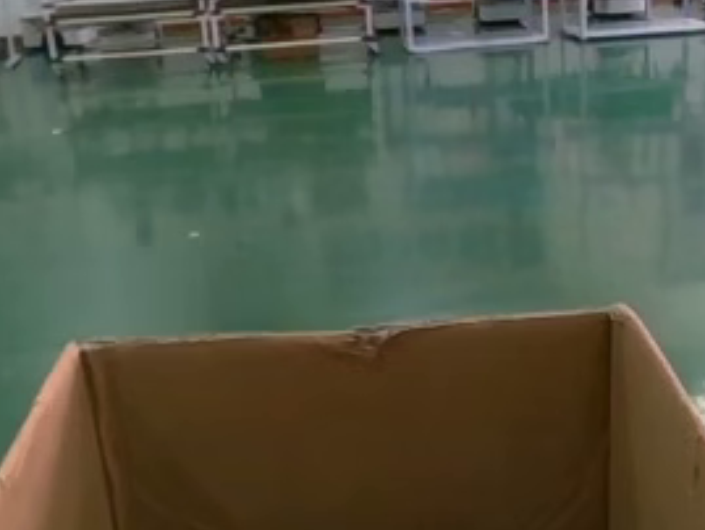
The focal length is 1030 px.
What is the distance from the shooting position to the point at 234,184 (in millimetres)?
4076

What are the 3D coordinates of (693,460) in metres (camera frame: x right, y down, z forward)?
(0.116, 0.066, 0.347)

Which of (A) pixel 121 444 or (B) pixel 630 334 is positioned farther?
(A) pixel 121 444

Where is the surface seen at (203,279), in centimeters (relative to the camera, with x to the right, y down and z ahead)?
(-46.3, 4.4, 322.4)

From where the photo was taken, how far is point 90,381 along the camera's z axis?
45.6 centimetres

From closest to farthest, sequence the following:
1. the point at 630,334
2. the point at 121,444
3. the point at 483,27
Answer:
1. the point at 630,334
2. the point at 121,444
3. the point at 483,27

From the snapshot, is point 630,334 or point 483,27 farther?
point 483,27

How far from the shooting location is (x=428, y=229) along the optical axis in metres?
3.50

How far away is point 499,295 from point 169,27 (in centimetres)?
415.9

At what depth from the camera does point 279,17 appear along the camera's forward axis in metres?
6.25

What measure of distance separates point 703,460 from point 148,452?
24.6cm

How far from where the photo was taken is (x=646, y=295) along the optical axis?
9.491 ft

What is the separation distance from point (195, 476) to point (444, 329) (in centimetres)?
13.4

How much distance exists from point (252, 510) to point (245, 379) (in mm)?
68

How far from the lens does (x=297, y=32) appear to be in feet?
20.76

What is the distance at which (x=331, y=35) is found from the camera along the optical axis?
20.898 ft

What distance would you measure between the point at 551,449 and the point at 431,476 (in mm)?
55

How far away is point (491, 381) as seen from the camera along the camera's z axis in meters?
0.45

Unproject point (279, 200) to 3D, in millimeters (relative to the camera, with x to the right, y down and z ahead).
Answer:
(-273, -242, 3873)

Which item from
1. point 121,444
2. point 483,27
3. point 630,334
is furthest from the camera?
point 483,27

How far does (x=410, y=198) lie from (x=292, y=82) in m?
2.01

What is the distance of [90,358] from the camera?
0.45 meters
